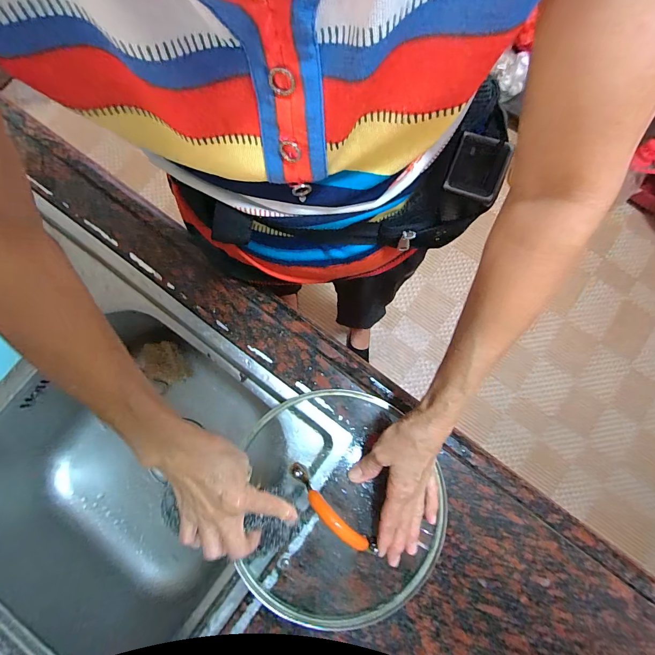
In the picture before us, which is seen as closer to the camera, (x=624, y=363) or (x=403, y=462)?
(x=403, y=462)

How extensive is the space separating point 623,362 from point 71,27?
1.52m

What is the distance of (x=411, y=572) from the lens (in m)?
0.38

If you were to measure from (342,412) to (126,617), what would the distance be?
0.44 meters

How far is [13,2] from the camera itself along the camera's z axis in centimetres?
15.7

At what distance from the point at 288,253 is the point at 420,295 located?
1019mm

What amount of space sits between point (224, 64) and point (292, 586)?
46.7cm

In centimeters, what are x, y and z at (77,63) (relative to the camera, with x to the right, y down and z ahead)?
(-13.0, -13.8, 18.3)

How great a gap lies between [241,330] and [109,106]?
10.72 inches

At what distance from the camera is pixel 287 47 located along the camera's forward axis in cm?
17.4

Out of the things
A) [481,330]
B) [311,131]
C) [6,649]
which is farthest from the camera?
[6,649]

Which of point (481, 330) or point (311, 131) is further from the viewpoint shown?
point (481, 330)

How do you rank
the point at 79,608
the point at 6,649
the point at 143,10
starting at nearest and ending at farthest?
the point at 143,10 < the point at 6,649 < the point at 79,608

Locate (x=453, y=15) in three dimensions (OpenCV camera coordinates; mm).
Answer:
(56, -139, 157)

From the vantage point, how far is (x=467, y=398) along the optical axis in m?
0.31

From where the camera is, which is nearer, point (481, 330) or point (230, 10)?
point (230, 10)

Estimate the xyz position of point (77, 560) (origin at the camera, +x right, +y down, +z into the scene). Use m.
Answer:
(-0.371, 0.347, 0.523)

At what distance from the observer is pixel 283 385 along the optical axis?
1.404ft

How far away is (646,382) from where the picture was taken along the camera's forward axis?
1.20m

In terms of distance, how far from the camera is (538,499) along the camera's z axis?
40.0 cm

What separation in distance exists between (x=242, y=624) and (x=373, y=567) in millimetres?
152

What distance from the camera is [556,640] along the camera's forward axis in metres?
0.37

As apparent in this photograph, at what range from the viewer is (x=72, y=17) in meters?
0.17
